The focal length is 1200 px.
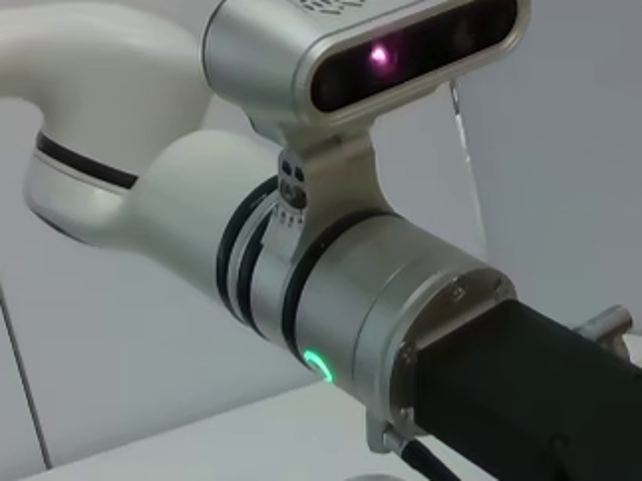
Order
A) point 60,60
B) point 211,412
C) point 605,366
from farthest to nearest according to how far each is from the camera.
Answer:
point 211,412 > point 60,60 > point 605,366

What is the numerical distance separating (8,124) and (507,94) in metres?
0.381

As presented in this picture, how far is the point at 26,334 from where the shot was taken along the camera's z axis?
2.923 ft

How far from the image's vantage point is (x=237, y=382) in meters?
0.951

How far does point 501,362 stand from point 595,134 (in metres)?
0.567

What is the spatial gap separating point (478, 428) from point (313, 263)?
3.11 inches

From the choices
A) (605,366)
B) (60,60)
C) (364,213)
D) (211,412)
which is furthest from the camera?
(211,412)

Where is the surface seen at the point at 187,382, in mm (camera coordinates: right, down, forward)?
(-104, 111, 936)

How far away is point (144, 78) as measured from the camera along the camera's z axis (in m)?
0.462

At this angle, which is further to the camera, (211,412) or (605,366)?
(211,412)

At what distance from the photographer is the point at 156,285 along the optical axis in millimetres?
926

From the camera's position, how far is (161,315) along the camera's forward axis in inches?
36.55

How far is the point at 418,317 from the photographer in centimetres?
34.6

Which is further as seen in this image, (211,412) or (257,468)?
(211,412)

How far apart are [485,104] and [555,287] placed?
0.160 metres

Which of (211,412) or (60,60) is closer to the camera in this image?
(60,60)

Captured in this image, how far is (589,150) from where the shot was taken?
2.906 ft

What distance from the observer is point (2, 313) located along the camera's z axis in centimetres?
88.5

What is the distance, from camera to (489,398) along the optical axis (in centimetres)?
32.9

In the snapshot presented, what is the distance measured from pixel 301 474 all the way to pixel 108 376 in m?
0.239

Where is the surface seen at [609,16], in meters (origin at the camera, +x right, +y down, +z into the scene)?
(0.197, -0.152, 0.831)

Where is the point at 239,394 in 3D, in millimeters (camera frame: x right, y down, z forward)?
(-65, 123, 952)

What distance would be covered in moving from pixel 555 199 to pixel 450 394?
61.7 cm
